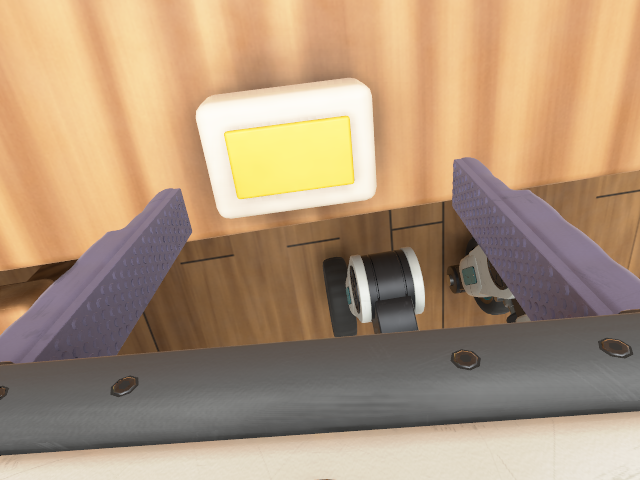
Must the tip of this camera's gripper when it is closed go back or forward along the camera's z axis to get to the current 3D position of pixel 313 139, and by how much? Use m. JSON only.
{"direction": "forward", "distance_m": 0.031}

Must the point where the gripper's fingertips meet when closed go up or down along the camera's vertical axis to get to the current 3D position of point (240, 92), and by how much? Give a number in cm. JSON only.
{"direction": "up", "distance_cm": 6.8}

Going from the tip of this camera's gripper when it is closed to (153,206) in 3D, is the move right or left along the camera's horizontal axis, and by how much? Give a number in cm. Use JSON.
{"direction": "left", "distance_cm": 7.1}

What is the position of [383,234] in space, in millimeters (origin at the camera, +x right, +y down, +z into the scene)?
(169, -15, 1138)

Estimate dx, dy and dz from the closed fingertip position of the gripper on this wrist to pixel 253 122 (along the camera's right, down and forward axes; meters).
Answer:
(-0.035, -0.044, 0.028)

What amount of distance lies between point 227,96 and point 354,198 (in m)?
0.095

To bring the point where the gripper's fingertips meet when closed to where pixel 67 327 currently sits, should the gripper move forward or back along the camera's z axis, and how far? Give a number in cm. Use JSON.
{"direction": "back", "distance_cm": 9.3}

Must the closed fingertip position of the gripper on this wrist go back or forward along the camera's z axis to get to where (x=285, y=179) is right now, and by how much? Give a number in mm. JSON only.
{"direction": "forward", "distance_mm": 40}

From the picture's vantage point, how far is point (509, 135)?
0.299 metres

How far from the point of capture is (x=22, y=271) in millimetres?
1088

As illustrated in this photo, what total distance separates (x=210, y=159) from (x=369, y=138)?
9.2cm

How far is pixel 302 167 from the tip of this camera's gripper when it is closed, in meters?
0.044

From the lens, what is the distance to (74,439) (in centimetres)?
6.5

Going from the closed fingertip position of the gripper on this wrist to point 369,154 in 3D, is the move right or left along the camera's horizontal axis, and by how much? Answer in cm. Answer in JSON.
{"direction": "right", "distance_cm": 3.0}

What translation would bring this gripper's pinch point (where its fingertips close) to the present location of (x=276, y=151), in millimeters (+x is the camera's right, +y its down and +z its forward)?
(-23, -29, 32)

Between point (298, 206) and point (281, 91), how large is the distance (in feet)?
0.219

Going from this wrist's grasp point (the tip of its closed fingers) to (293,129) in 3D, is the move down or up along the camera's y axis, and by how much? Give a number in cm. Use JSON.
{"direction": "up", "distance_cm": 4.0}

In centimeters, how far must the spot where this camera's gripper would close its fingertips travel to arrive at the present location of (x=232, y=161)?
6.2

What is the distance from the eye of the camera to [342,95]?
0.769ft

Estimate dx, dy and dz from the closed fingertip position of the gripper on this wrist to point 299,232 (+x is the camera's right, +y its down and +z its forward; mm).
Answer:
(-52, 1, 905)
